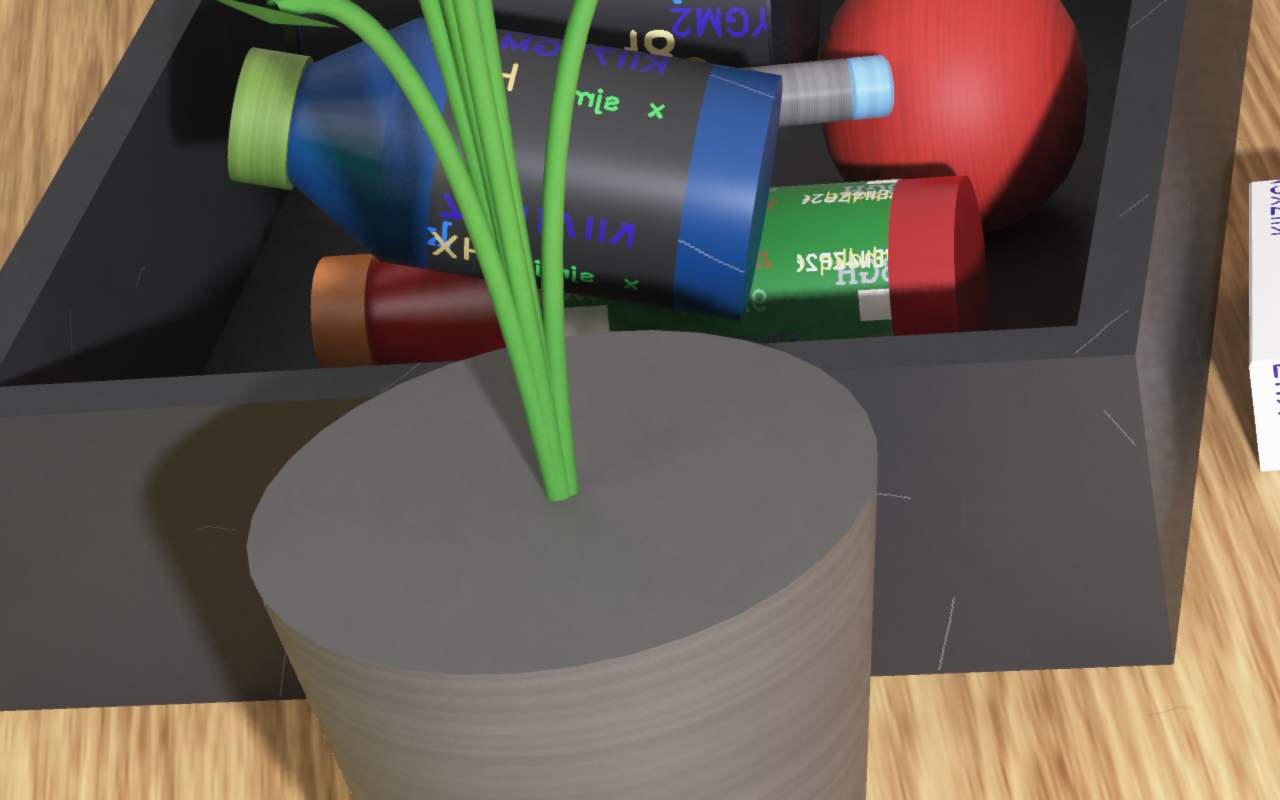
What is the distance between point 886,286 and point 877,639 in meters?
0.102

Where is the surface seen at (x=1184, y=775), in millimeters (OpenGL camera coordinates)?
(109, -75, -918)

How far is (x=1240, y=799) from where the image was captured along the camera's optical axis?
0.908 metres

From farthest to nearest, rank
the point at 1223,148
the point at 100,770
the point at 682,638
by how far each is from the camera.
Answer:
the point at 1223,148
the point at 100,770
the point at 682,638

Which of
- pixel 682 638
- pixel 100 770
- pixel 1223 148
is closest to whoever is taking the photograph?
pixel 682 638

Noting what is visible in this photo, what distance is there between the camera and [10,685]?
3.300 ft

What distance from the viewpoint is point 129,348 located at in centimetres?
107.1

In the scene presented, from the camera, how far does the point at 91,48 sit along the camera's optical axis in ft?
4.284

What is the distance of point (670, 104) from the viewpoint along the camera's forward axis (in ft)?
3.251

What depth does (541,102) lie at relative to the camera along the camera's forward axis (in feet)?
3.249

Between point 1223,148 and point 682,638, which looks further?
point 1223,148

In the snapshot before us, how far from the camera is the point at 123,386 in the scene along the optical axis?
0.972 metres

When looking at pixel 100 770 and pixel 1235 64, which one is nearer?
pixel 100 770

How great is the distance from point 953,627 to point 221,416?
0.159 m

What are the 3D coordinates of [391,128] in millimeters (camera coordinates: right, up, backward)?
(-54, 59, -990)

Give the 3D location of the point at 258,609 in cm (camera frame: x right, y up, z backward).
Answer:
(-8.2, -4.5, -98.4)

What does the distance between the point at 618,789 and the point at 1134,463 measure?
16.5 cm

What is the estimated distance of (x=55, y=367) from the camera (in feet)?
3.354

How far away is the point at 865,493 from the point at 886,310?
0.207 meters

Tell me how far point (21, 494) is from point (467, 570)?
0.601 ft

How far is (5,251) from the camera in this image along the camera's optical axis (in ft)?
3.950

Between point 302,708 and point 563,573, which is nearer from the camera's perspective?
point 563,573

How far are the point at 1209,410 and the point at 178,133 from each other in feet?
0.859
